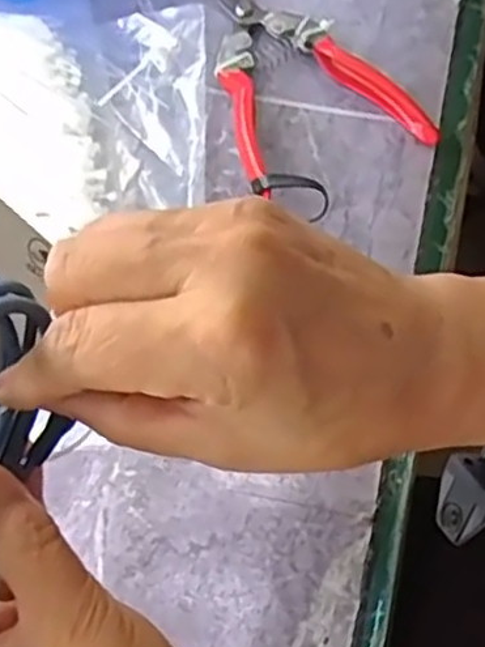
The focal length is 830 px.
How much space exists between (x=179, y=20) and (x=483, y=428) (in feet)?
0.98

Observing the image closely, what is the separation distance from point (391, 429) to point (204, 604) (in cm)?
15.3

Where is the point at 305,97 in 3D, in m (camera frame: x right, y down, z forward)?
(0.034, -0.119, 0.453)

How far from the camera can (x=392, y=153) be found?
435mm

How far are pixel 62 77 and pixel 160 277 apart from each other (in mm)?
263

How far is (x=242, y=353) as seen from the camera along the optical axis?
0.20 metres

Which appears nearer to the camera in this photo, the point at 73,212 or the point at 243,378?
the point at 243,378

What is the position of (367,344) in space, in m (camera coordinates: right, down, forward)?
(0.034, 0.006, 0.222)

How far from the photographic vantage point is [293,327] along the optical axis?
20.8cm

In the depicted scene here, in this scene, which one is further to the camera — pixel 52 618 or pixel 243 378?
pixel 52 618

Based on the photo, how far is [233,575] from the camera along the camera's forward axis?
0.35m

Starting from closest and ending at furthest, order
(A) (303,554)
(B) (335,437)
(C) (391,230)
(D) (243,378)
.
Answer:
1. (D) (243,378)
2. (B) (335,437)
3. (A) (303,554)
4. (C) (391,230)

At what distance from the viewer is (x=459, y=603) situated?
1.208ft

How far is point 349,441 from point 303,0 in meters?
0.32

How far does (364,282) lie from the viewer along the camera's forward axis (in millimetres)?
235

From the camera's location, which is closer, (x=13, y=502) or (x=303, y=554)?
(x=13, y=502)

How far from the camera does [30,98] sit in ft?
1.42

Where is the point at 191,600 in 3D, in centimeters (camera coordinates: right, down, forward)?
(-2.2, 11.8, 34.4)

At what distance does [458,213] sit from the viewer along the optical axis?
0.42 meters

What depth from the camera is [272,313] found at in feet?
0.67

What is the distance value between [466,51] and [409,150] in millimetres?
73

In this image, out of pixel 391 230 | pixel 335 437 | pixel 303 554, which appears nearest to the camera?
pixel 335 437

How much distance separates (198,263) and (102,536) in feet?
0.62
